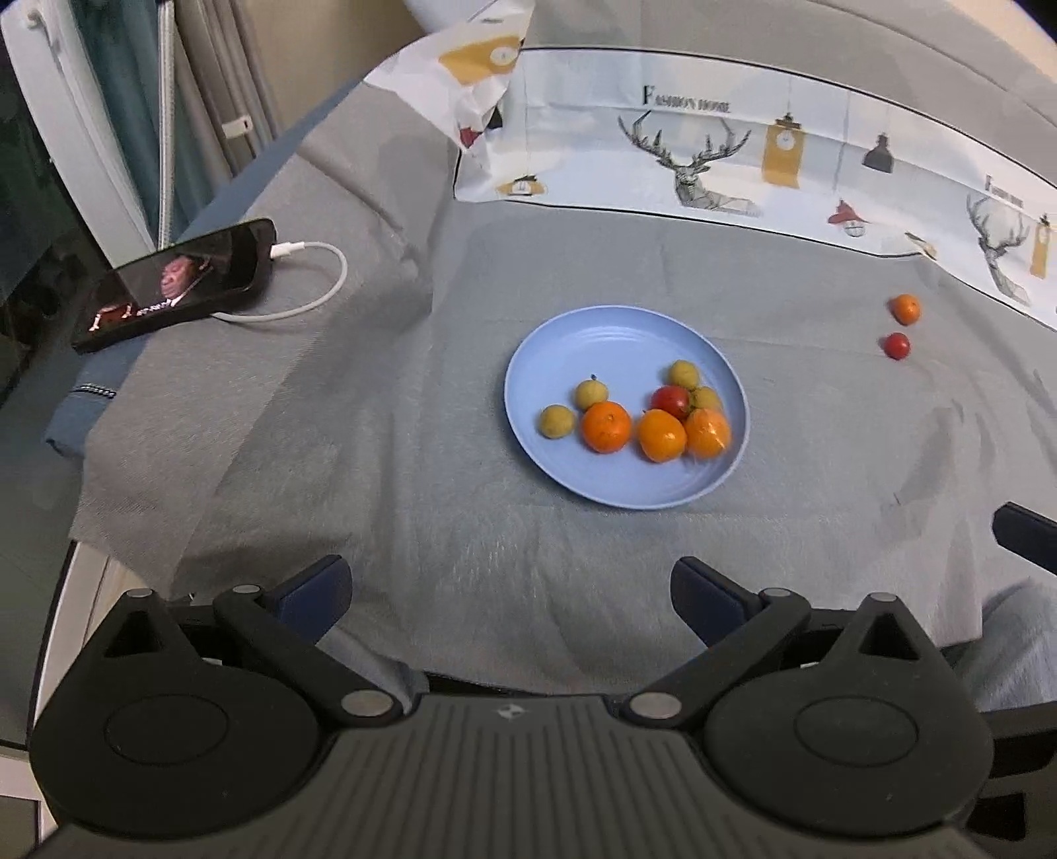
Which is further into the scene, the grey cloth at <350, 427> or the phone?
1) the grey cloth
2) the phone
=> 1) the grey cloth
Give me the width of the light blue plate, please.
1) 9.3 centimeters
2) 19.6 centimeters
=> 2) 19.6 centimeters
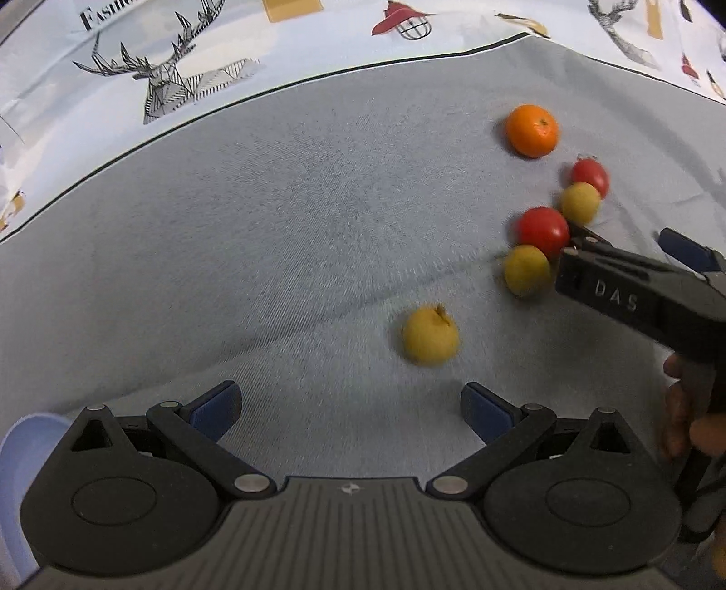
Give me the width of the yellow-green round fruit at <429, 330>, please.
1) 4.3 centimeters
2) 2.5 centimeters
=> 2) 2.5 centimeters
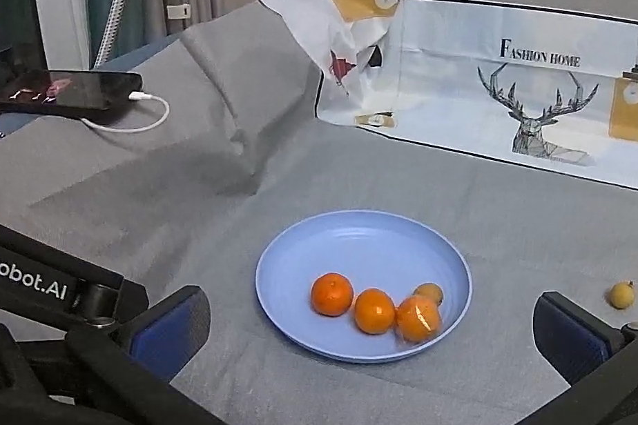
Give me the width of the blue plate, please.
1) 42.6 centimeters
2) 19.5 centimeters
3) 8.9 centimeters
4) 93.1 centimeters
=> 2) 19.5 centimeters
